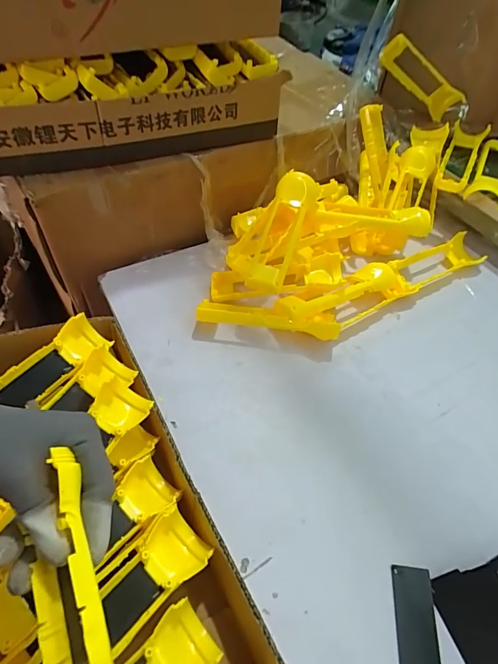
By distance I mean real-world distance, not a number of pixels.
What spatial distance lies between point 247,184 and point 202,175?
0.087 m

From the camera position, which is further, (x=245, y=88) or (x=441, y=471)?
(x=245, y=88)

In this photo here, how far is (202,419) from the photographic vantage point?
39.3cm

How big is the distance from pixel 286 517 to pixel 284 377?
14.0 centimetres

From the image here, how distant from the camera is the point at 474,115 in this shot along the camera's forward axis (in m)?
0.711

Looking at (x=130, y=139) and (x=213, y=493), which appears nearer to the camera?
(x=213, y=493)

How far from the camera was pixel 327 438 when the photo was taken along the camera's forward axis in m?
0.386

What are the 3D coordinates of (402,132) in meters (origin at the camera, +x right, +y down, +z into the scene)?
(0.254, -0.329, 0.640)

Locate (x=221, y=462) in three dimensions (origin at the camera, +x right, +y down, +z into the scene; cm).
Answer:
(-2.6, 12.5, 36.9)

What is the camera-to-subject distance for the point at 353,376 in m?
0.437

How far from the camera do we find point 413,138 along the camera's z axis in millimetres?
606

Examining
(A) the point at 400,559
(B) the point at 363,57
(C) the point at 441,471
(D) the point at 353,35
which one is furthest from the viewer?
(D) the point at 353,35

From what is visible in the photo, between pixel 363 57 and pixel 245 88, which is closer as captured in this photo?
pixel 245 88

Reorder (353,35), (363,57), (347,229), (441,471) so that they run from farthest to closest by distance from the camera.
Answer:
(353,35) → (363,57) → (347,229) → (441,471)

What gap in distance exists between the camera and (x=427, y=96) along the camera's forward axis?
647mm

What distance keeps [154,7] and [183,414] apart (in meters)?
0.429

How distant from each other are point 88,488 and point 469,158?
0.685m

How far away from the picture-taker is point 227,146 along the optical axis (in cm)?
50.5

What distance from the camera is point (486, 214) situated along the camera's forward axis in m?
0.555

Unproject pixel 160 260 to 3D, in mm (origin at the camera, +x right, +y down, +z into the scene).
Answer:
(-122, -98, 534)

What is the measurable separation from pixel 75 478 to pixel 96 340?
0.764ft

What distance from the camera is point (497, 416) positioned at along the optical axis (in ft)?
1.367

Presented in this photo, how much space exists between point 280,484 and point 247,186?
0.408m
